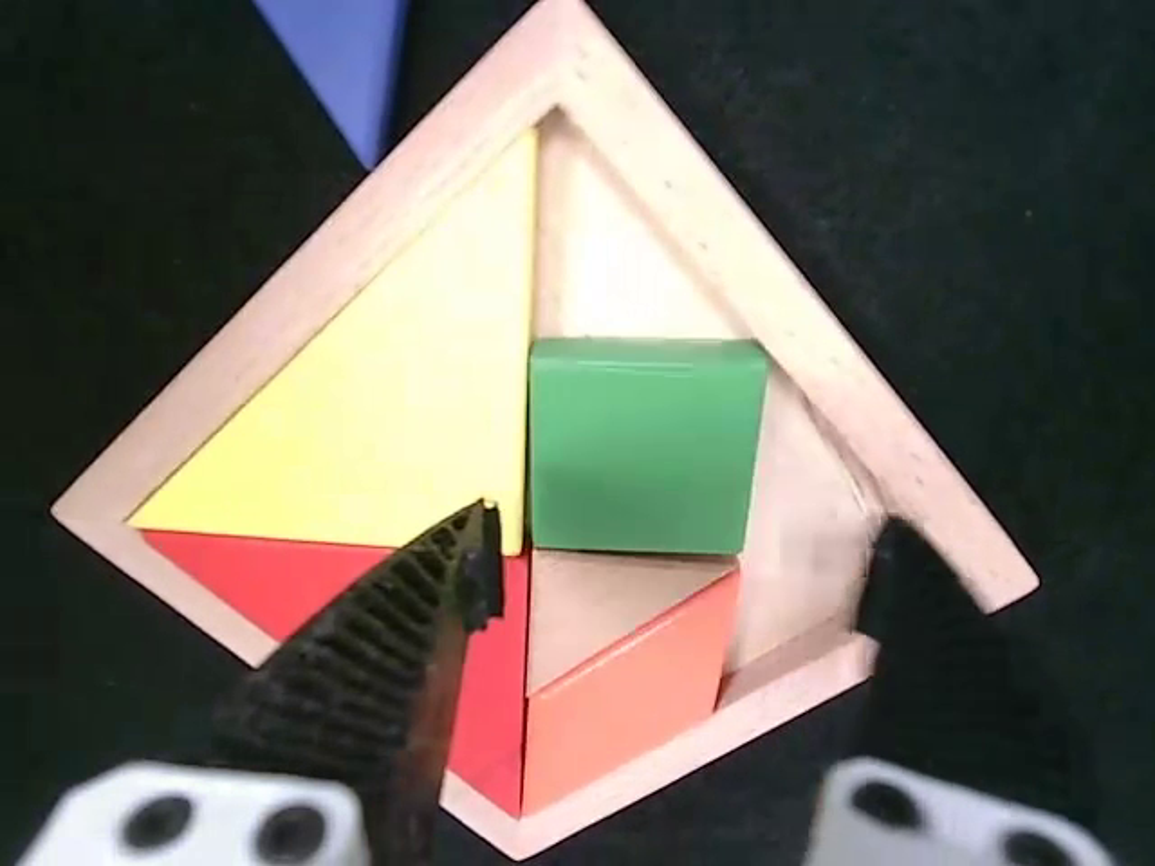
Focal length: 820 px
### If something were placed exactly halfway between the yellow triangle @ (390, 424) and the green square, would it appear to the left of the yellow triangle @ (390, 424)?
No.

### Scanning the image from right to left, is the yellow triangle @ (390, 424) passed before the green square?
No.

